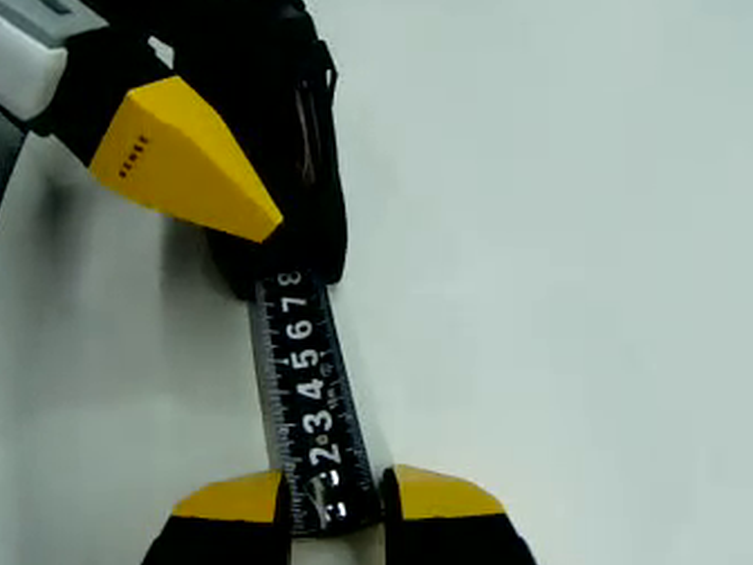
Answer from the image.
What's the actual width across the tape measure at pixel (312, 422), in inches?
My estimate is 1.0 in.

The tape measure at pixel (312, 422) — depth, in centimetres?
I'd say 12.1 cm.

